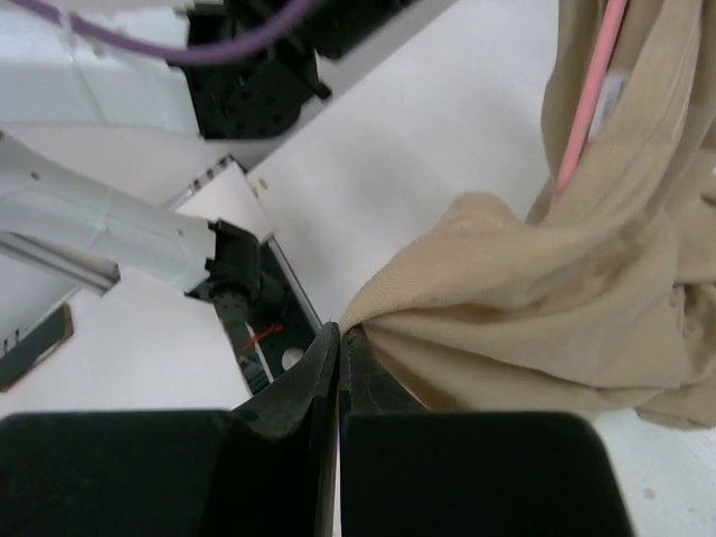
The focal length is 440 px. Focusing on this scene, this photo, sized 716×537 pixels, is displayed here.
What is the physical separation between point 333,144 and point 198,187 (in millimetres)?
259

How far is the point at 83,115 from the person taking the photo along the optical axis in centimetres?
27.2

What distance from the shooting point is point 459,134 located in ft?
1.853

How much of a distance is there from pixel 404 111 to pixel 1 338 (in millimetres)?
801

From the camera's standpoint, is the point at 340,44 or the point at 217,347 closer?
the point at 340,44

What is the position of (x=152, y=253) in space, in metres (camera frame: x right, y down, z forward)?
(-0.188, -0.017, 0.399)

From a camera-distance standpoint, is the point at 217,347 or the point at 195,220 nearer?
the point at 195,220

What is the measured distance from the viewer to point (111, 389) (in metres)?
0.638

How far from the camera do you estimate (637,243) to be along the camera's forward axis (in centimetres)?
24.5

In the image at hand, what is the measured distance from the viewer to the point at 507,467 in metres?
0.031

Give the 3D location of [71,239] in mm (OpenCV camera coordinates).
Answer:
(-240, -26, 363)

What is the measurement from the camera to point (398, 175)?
0.580 meters

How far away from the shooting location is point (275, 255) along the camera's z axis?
1.995ft

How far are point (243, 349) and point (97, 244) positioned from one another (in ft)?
0.788

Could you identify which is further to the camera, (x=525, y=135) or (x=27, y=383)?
(x=27, y=383)

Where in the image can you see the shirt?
(537, 302)

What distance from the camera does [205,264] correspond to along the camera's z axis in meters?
0.433

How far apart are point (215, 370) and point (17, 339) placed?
463mm
